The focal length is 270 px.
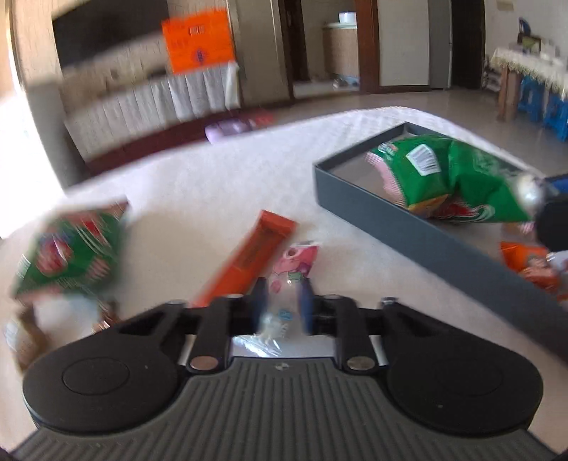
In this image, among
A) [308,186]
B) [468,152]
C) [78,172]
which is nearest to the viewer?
[468,152]

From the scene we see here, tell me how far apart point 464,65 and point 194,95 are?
363.7 cm

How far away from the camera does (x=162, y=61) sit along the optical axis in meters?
1.59

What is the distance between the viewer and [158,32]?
140.3 cm

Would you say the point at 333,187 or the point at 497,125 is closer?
the point at 333,187

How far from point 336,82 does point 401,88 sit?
2.530 ft

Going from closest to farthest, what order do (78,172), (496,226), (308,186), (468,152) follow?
1. (468,152)
2. (496,226)
3. (308,186)
4. (78,172)

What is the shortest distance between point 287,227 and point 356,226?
0.06 metres

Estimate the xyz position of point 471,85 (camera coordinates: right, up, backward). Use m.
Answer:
(2.791, 2.017, -2.811)

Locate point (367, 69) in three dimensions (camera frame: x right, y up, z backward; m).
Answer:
(0.857, 1.552, -2.299)

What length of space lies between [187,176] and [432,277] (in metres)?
0.30

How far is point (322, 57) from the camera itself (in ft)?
10.11

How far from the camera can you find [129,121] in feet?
4.66

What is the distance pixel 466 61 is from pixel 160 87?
3.87 meters

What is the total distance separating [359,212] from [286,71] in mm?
2160

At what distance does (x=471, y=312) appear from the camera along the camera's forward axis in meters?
0.14

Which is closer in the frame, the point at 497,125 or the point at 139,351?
the point at 139,351

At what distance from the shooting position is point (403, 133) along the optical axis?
29.6 cm

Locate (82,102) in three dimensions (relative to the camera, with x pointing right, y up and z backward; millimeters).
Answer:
(-1591, 931, -1465)

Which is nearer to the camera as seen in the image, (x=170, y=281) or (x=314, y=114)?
(x=170, y=281)

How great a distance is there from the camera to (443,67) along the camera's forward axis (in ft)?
8.03

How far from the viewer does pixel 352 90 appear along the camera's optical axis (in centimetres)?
254.2

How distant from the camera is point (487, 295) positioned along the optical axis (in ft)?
0.44
